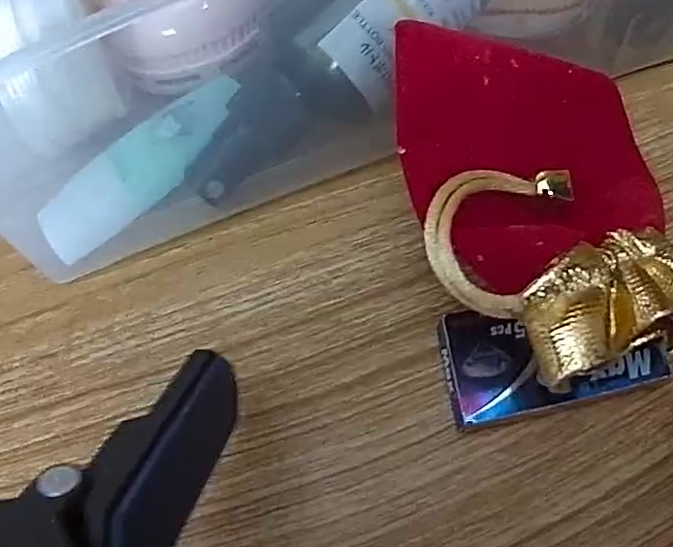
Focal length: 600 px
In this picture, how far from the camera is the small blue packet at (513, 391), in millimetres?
125 millimetres

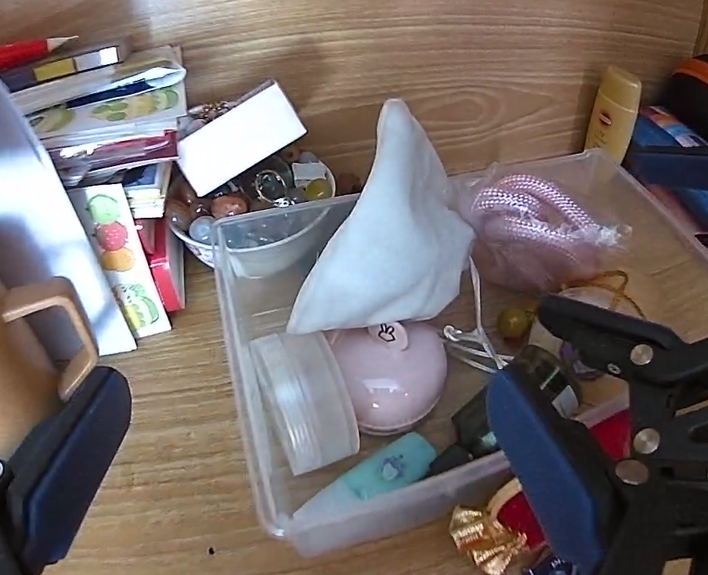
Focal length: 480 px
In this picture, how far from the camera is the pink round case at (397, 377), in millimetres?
219 millimetres

